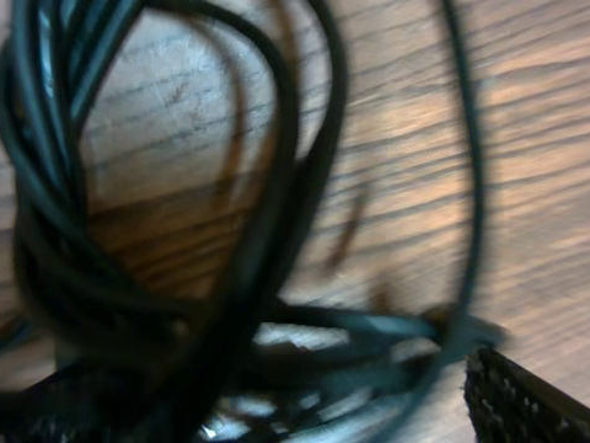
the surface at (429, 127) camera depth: 12.4 cm
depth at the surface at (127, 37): 10.0 cm
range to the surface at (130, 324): 10.1 cm
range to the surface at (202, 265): 11.2 cm
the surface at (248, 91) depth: 10.9 cm
